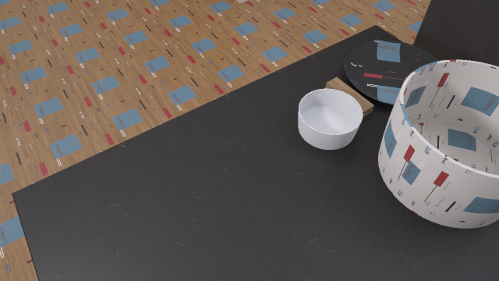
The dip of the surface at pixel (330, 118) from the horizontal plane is 0°.
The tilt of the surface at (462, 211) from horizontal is 87°.
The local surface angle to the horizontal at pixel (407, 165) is 88°.
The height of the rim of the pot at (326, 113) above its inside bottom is 0.038 m.
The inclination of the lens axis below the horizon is 51°.
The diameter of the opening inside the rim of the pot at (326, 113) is 0.101 m.
